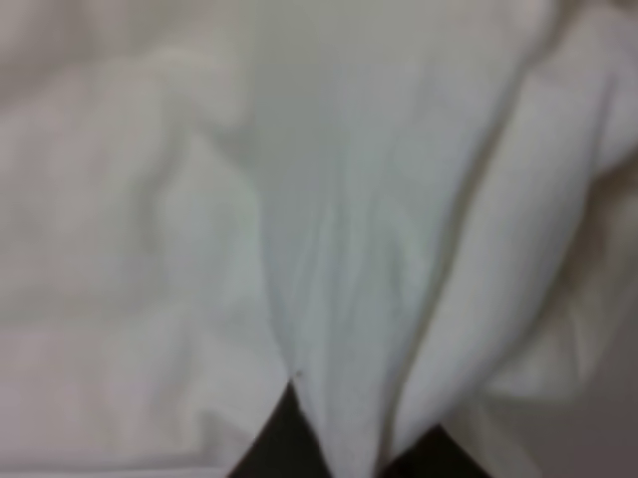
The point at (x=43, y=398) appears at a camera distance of 208 mm.
